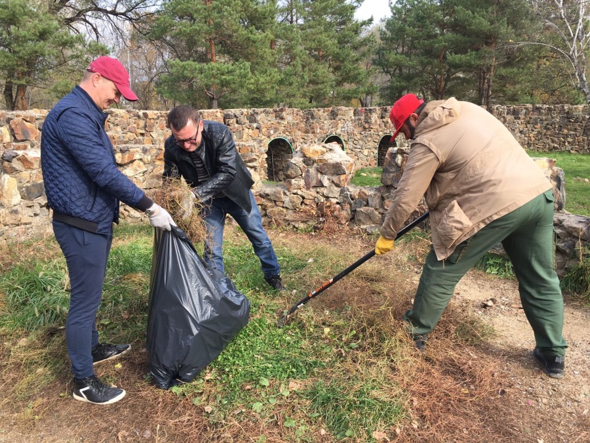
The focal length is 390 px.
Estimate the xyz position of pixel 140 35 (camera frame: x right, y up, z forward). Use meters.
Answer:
(-6.87, 8.28, 17.33)

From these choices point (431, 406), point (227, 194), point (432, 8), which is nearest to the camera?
point (431, 406)

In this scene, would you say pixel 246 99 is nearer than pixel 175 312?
No

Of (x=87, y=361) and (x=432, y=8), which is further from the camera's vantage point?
(x=432, y=8)

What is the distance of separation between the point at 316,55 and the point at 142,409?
20.2 m

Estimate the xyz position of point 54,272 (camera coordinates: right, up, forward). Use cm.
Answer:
(-210, -44, 340)

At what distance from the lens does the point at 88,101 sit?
2.10m

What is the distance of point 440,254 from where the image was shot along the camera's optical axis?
233 cm

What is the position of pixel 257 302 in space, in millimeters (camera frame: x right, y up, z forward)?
(-317, -677, 3271)

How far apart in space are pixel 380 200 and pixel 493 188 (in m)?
2.96

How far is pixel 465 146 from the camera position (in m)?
2.20

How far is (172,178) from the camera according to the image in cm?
307

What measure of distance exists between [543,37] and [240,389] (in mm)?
16929

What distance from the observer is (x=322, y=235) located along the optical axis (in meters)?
5.31

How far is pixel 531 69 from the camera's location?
1769 centimetres

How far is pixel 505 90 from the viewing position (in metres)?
18.7

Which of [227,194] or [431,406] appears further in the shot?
[227,194]

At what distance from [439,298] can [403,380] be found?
0.54 metres

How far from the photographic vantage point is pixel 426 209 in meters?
4.76

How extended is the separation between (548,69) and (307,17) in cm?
1135

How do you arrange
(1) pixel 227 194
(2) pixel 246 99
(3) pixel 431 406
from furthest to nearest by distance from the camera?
(2) pixel 246 99
(1) pixel 227 194
(3) pixel 431 406

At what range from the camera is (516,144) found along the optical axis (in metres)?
2.31

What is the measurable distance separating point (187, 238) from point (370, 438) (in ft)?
5.03
